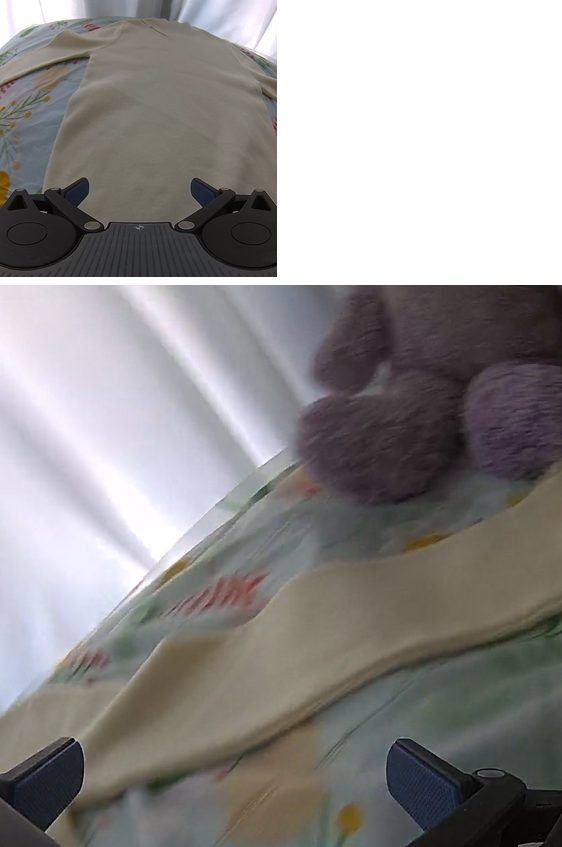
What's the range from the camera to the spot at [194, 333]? 51 cm
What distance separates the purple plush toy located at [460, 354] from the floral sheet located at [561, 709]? 29 cm
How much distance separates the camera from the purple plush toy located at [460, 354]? 35 cm
